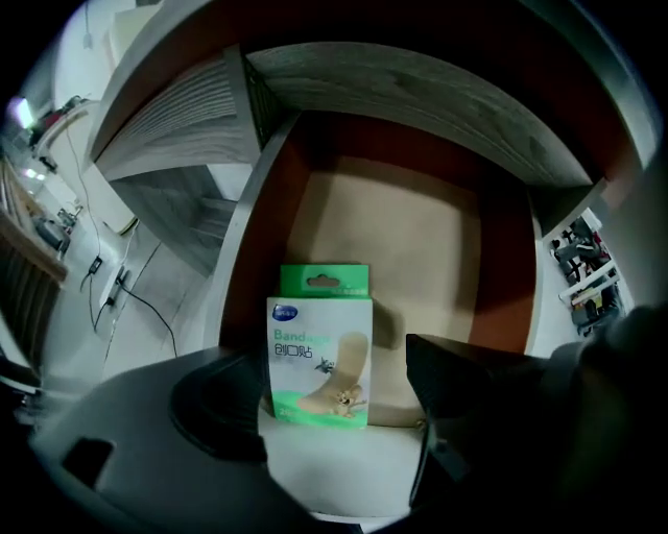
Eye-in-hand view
what's the real distance the spot at <307, 273> to the spot at <216, 343>
[centimeters]
Answer: 6.9 cm
Which has more distance from the camera: the spot at <216, 343> or the upright box at <318, 354>?
Answer: the upright box at <318, 354>
Looking at this photo, what's the depth of the drawer at <443, 244> (centimeters)?
Answer: 12.1 cm
Please tell me the depth of the spot at <307, 273> as seen from the camera. [centimeters]
Answer: 10.6 cm
How far does the camera sit from the spot at <268, 251> (centimeters)?
Answer: 10.5 cm
What's the range from the camera to the spot at <466, 337> (centimeters)?
Answer: 10.9 cm
30 cm: is the spot at <356, 223> farther than that from the camera?
Answer: no
